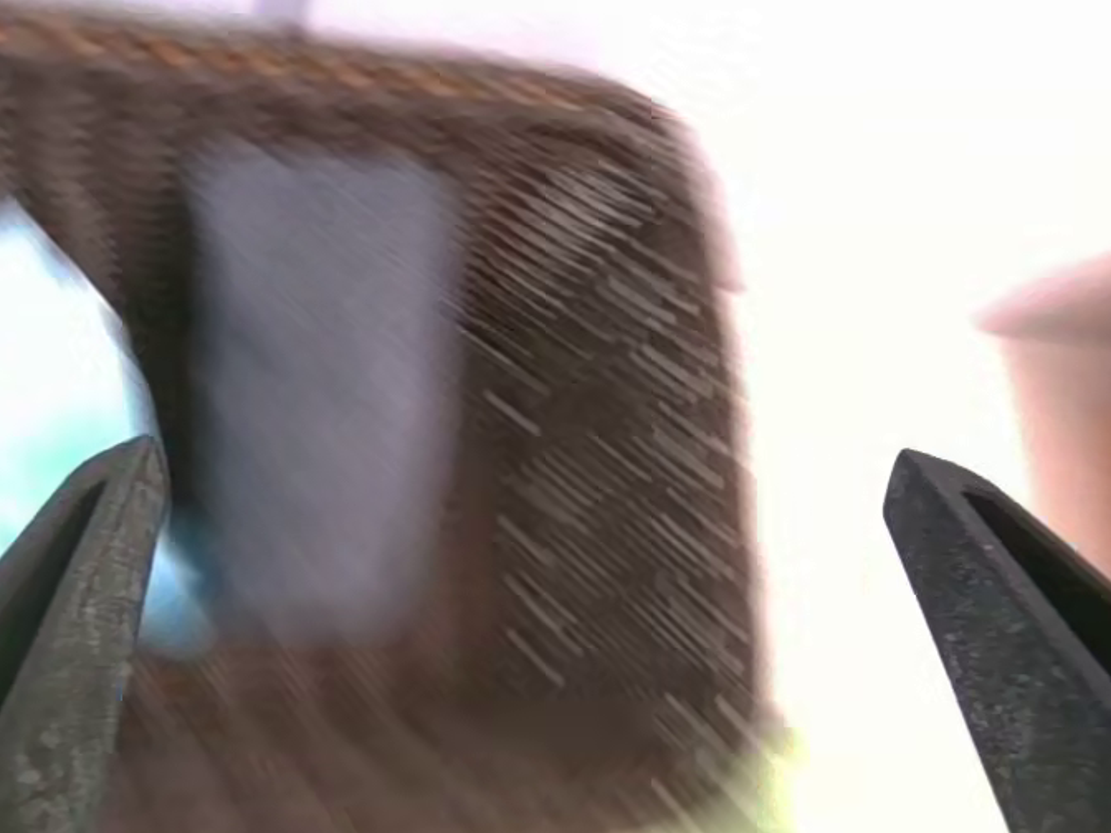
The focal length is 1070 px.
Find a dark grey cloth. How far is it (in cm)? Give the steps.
Position in the image: (326, 232)
Edges: (322, 158), (339, 640)
Span in the image = sqrt((339 - 322)^2 + (640 - 158)^2) = 482 px
Physical span: about 13.6 cm
Distance = focal length * physical span / span in the image = 1070 * 13.6 / 482 = 30.2 cm
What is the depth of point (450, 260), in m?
0.32
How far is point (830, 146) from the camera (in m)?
0.35
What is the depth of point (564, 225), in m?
0.31
